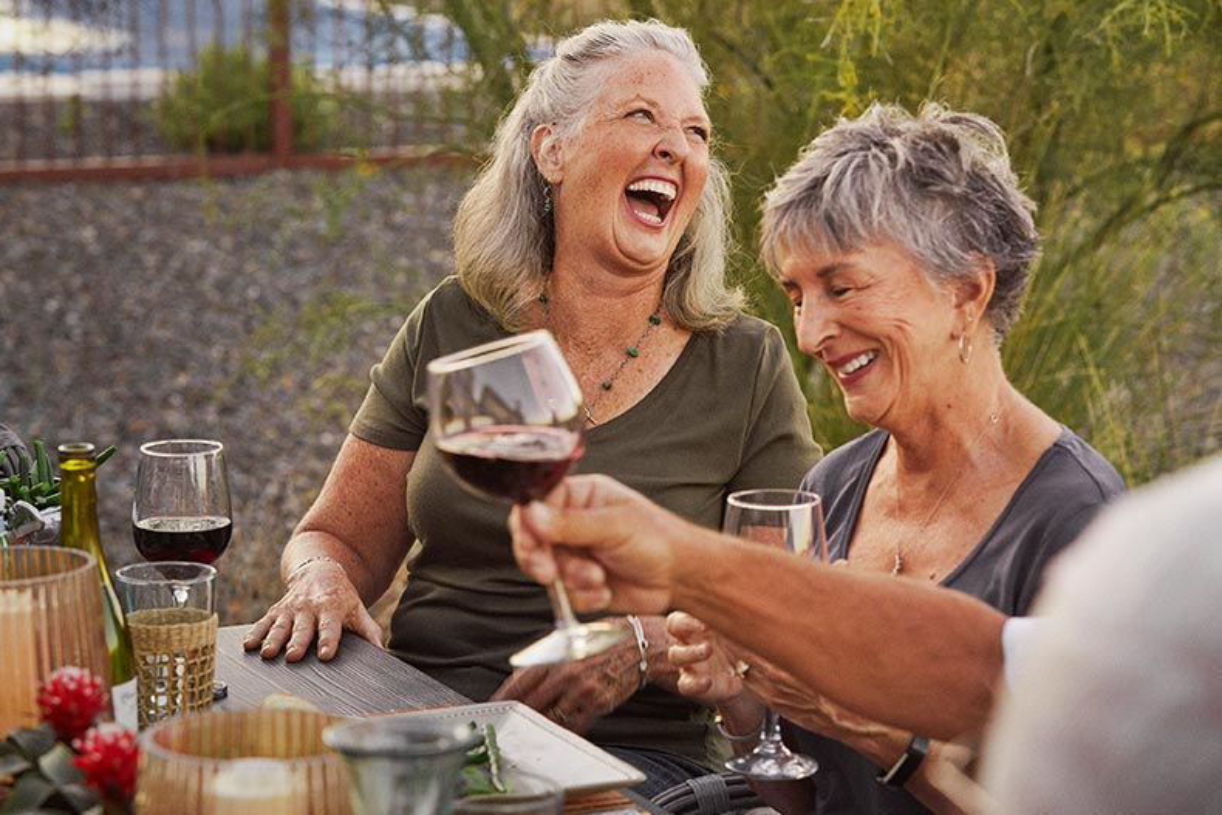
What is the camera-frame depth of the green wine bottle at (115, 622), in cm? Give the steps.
Opposite edges: (66, 443), (120, 725)
Actual size parallel to the image plane: about 33.5 cm
Size in the image = sqrt((120 - 66)^2 + (725 - 443)^2) = 287 px
Focal length: about 1700 px
Depth = focal length * actual size / size in the image = 1700 * 33.5 / 287 = 198.4 cm
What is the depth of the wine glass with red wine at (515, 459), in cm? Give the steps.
Opposite edges: (487, 343), (567, 661)
Actual size parallel to the image plane: about 30.8 cm
Size in the image = sqrt((567 - 487)^2 + (661 - 343)^2) = 328 px
Depth = focal length * actual size / size in the image = 1700 * 30.8 / 328 = 159.6 cm
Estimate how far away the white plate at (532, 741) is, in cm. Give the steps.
Opposite edges: (390, 715), (643, 777)
Actual size parallel to the image plane: about 29.9 cm
Size in the image = sqrt((643 - 390)^2 + (777 - 715)^2) = 260 px
Depth = focal length * actual size / size in the image = 1700 * 29.9 / 260 = 195.5 cm
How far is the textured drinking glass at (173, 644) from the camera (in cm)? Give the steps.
Opposite edges: (162, 561), (189, 712)
Actual size parallel to the image plane: about 18.1 cm
Size in the image = sqrt((189 - 162)^2 + (712 - 561)^2) = 153 px
Depth = focal length * actual size / size in the image = 1700 * 18.1 / 153 = 201.1 cm
